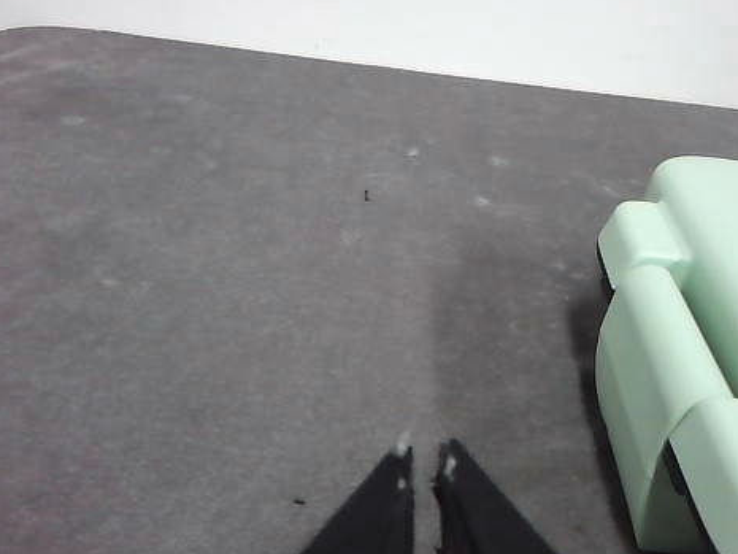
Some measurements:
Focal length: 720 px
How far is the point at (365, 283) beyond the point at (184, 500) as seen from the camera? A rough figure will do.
approx. 123 mm
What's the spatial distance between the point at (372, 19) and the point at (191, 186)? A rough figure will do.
approx. 307 mm
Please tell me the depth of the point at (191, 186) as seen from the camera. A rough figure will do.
approx. 456 mm
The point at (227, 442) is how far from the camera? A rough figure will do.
approx. 282 mm
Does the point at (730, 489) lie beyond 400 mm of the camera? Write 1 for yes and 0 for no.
0
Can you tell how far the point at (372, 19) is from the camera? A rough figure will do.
approx. 676 mm
